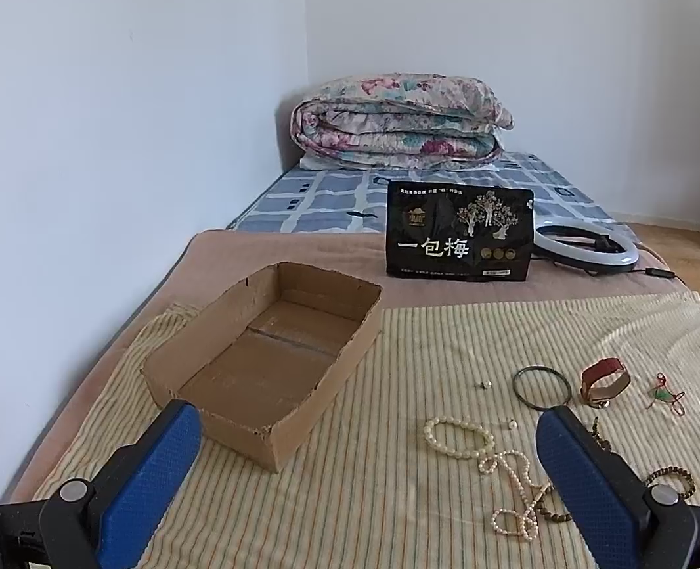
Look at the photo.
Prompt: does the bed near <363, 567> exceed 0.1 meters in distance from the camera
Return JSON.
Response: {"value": true}

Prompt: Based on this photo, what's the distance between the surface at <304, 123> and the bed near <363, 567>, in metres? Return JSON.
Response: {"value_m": 1.27}

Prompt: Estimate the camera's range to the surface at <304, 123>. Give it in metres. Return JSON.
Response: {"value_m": 1.27}

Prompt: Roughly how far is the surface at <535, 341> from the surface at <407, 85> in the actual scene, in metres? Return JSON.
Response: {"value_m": 1.03}

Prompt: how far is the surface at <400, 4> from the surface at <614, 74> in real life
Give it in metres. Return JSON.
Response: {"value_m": 1.06}

